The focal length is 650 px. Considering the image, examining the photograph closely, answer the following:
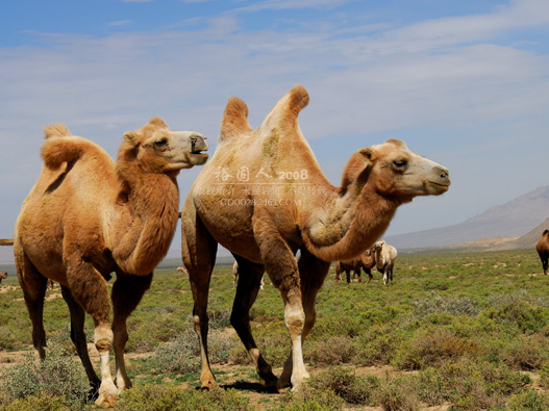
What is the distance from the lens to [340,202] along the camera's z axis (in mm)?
7167

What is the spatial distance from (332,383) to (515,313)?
6.89 metres

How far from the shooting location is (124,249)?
7.53 m

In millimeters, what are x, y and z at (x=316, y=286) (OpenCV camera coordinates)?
(491, 958, 7715)

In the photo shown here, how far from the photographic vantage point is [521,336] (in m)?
11.0

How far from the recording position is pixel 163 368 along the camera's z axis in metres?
10.8

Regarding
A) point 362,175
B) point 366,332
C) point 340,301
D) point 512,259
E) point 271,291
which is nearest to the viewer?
point 362,175

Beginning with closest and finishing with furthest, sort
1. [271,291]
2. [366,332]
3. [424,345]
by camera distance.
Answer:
[424,345], [366,332], [271,291]

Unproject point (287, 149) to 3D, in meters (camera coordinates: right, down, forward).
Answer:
(0.15, -0.66, 7.67)

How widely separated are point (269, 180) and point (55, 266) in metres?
3.00

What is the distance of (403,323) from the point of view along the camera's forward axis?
12.8 m

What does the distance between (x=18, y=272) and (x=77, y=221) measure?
2028mm

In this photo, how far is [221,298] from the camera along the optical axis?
92.2ft

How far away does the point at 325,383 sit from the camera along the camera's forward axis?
727 cm

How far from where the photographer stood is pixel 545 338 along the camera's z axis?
10.6m

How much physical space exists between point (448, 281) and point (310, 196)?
24513 mm

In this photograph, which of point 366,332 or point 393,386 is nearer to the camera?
point 393,386

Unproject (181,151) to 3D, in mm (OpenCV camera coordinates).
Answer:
(-1070, -625, 7527)

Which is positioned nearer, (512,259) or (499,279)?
(499,279)

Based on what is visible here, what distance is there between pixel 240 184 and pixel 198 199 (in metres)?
0.84

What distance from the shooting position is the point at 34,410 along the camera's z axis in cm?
638

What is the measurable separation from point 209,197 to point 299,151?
1.31 meters

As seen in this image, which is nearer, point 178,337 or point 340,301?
point 178,337
